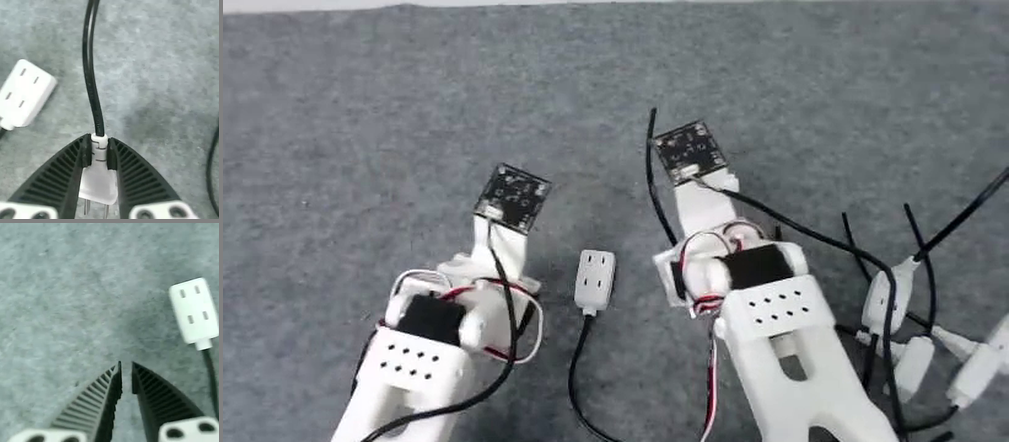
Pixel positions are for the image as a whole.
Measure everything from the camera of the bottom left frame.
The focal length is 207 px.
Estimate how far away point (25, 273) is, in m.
0.164
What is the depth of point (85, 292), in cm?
16.0
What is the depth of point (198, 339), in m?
0.152
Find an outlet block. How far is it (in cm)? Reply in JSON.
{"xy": [195, 310], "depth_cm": 15.1}
